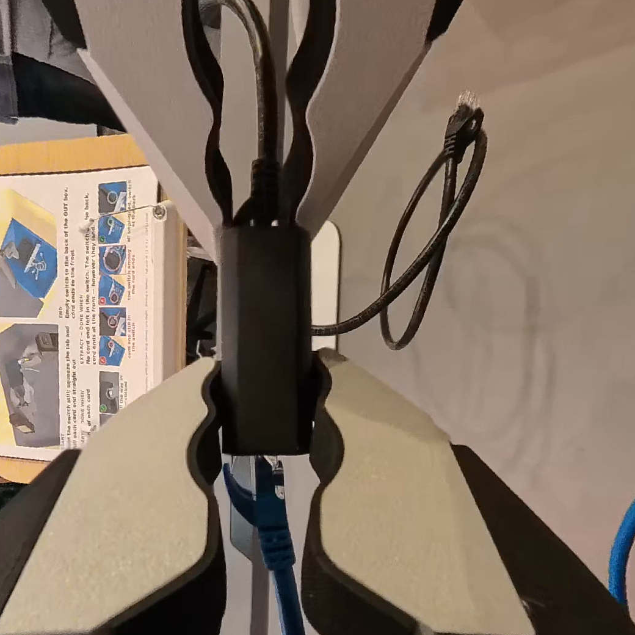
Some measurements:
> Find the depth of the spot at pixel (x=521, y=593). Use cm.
approx. 6.4 cm
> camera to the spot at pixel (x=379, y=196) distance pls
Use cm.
approx. 47.8 cm
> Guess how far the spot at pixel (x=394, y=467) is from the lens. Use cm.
approx. 8.7 cm
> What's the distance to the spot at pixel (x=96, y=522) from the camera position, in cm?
approx. 6.9 cm
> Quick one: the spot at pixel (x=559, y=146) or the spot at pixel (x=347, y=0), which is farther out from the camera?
the spot at pixel (x=559, y=146)
